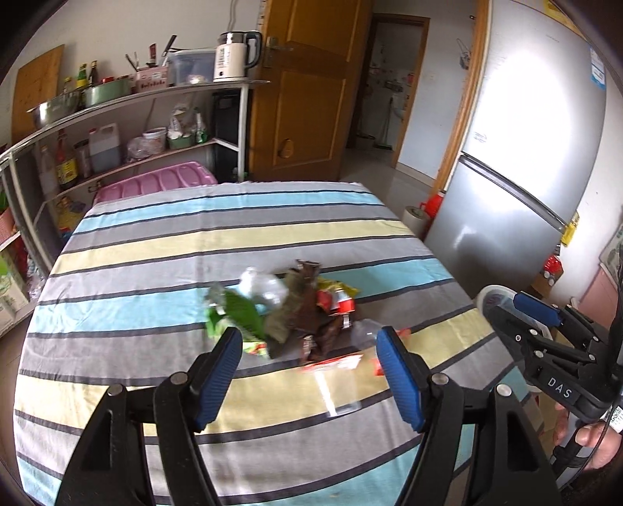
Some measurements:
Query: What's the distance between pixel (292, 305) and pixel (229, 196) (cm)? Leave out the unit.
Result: 26.2
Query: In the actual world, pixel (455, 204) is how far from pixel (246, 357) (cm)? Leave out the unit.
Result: 85.7
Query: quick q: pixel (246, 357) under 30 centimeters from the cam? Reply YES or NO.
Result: YES
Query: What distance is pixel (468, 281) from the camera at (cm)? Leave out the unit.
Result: 79.9
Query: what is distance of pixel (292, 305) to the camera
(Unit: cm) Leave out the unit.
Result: 20.7
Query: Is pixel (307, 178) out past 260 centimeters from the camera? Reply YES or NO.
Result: NO
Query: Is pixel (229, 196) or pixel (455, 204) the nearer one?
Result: pixel (229, 196)
